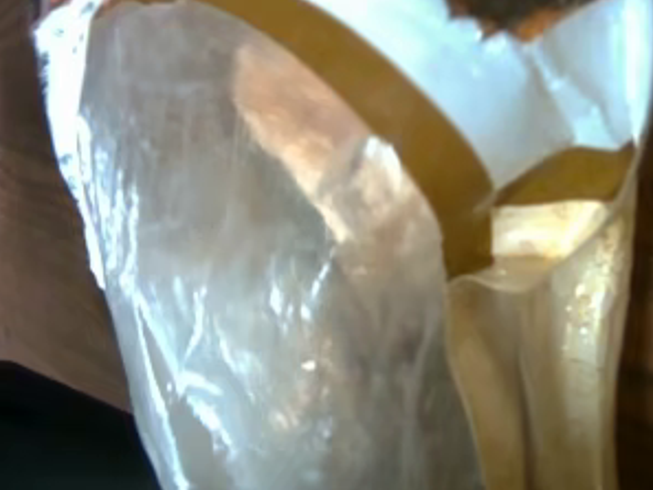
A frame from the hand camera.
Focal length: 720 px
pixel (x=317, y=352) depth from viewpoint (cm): 8.0
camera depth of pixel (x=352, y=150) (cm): 8.2
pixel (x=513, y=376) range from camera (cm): 7.9
